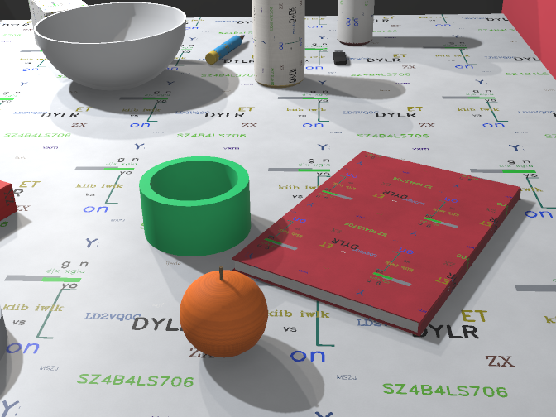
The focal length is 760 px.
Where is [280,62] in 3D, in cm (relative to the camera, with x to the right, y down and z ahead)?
(0.4, -18.4, 95.9)

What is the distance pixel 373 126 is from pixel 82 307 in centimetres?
42.5

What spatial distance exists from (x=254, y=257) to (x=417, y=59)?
562 millimetres

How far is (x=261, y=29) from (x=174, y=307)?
482mm

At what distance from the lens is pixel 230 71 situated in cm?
104.1

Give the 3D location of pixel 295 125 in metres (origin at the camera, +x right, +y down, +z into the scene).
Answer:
(0.020, -0.095, 0.872)

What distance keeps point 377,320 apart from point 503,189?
0.729ft

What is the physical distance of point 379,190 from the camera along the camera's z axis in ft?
2.310

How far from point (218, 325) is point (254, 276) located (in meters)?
0.119

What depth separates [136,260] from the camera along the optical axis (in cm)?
62.9

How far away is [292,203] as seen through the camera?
0.710m

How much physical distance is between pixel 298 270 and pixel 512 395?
18.2 cm

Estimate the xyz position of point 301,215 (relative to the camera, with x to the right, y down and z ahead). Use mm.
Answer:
(21, 6, 666)

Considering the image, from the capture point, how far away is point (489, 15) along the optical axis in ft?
4.122

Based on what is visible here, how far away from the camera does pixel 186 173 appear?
0.688 m

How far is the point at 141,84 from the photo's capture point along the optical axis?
39.24 inches

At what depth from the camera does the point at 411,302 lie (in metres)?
0.553

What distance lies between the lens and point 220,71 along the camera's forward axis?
1042 millimetres
